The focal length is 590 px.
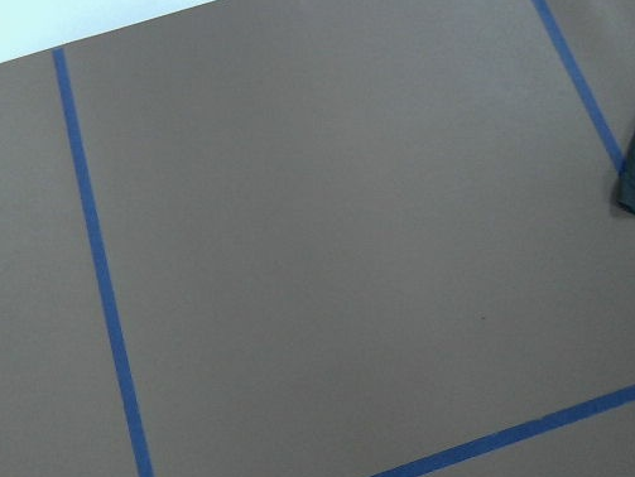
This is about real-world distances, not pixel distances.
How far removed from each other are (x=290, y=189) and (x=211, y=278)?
0.092 meters

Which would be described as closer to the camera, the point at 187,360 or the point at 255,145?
the point at 187,360

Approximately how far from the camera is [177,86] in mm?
480

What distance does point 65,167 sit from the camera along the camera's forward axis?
0.461 meters

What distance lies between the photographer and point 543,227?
0.448 meters

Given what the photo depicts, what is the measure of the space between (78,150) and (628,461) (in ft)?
1.512

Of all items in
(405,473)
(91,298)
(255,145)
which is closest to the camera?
(405,473)

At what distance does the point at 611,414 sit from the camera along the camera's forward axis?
41.4 centimetres

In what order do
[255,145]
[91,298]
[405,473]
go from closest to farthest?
[405,473] → [91,298] → [255,145]

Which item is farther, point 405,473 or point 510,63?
point 510,63

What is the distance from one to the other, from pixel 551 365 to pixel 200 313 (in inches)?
9.95

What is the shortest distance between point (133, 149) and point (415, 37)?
0.251 meters

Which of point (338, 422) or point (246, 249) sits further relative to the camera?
point (246, 249)

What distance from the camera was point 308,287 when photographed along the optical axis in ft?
1.432

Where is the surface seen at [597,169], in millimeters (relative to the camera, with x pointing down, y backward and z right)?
(-53, -460, 216)

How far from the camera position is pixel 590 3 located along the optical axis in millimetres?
499

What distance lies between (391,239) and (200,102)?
0.628 feet

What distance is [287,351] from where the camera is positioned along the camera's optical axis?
1.392ft

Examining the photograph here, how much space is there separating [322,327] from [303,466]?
9.5 cm

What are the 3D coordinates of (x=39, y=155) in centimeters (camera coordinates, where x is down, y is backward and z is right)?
(-6.7, -46.3, -22.4)

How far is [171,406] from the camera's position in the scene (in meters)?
0.414

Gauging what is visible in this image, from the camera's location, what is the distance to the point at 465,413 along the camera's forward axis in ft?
1.357

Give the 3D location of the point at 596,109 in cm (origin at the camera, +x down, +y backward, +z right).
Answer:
(-10.3, -47.4, 22.2)
